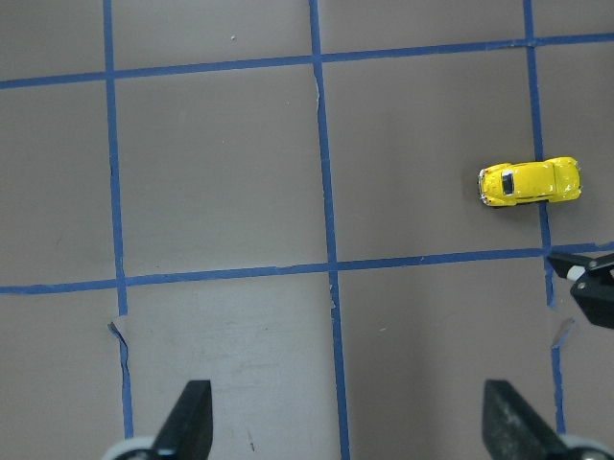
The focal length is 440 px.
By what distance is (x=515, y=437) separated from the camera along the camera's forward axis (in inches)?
4.81

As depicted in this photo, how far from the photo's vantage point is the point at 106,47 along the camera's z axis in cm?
51.8

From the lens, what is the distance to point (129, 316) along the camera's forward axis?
0.507m

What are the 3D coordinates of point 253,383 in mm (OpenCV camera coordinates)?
(-65, 175, 502)

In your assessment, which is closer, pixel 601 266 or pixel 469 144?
pixel 601 266

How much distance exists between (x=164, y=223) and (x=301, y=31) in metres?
0.274

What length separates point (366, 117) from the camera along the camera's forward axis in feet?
1.673

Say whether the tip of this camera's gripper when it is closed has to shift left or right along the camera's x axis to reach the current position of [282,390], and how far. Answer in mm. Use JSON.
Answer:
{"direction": "left", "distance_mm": 44}

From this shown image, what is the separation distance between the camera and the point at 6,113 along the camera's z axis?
0.517m

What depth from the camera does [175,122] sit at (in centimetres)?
51.4

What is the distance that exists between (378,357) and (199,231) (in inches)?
9.82

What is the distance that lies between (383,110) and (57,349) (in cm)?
46.4

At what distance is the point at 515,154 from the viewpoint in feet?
1.662

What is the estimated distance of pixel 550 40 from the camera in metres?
0.509

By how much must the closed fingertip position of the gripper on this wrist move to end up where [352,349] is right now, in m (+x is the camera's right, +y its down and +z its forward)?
(0.035, 0.077, 0.341)

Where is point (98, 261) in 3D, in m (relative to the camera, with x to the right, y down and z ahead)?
(-0.245, 0.037, 0.510)

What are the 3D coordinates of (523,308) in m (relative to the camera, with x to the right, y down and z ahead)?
(0.239, 0.089, 0.500)

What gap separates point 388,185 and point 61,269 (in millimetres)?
387

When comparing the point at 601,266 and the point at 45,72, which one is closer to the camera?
the point at 601,266

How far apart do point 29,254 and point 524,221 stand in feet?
1.867

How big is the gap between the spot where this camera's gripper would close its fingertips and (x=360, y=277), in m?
0.346

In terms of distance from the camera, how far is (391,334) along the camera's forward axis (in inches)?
19.73

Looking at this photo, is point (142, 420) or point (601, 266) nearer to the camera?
point (601, 266)

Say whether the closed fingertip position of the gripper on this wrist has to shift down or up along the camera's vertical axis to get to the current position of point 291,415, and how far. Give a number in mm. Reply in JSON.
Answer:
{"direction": "down", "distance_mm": 152}

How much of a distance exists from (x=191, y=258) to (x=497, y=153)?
370 mm
